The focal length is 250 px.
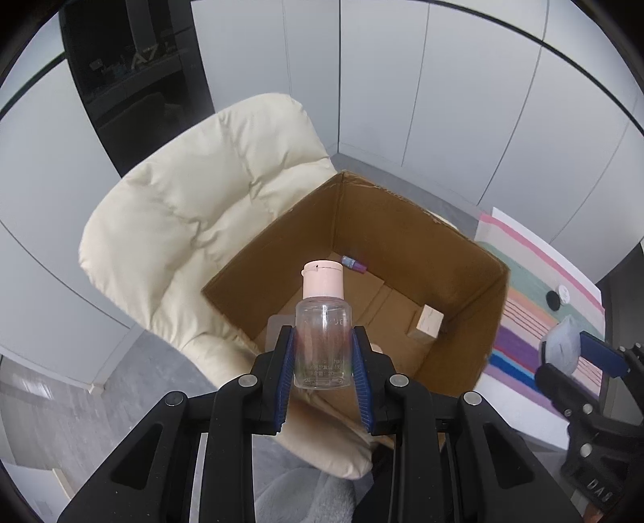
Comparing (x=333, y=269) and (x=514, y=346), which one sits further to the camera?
(x=514, y=346)

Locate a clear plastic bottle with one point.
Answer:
[323,342]

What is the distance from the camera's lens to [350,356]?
117mm

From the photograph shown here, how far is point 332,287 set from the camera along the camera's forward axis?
0.390 ft

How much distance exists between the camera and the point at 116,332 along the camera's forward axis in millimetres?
733

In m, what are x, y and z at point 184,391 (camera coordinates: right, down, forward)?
(-0.510, 0.444, 0.752)

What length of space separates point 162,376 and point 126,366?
0.753 ft

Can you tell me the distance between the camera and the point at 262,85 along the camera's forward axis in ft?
2.357

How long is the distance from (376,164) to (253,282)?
1.265 metres

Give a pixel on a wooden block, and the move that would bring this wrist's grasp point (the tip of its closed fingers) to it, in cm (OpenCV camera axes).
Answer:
[430,324], offset (19.3, 5.5, 26.9)

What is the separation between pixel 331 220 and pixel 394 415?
1.291 feet

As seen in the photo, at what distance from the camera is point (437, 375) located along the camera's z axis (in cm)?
32.1

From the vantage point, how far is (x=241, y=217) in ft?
1.482

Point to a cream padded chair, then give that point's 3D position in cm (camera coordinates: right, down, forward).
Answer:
(193, 225), at (-21.6, -8.2, 37.8)

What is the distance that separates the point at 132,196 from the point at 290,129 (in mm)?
313

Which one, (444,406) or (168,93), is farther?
(168,93)

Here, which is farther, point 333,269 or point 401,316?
point 401,316

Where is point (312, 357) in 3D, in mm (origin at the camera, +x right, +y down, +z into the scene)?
(-4, 40, 113)

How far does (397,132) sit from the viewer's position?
108.5cm

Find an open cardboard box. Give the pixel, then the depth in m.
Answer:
[402,241], 0.383 m

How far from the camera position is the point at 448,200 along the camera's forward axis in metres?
1.188
